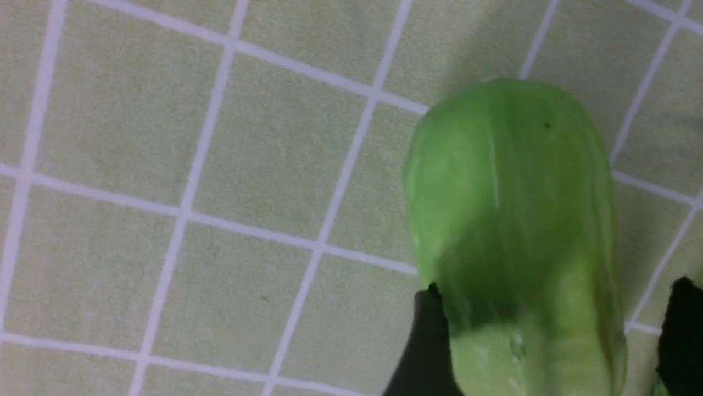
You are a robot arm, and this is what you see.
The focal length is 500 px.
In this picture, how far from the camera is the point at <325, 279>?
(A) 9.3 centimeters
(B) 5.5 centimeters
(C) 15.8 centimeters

C

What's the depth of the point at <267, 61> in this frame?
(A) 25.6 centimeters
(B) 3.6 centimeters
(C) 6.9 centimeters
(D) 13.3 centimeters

D

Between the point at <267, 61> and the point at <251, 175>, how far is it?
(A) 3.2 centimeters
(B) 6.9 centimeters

A

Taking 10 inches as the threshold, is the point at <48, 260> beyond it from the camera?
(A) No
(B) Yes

A

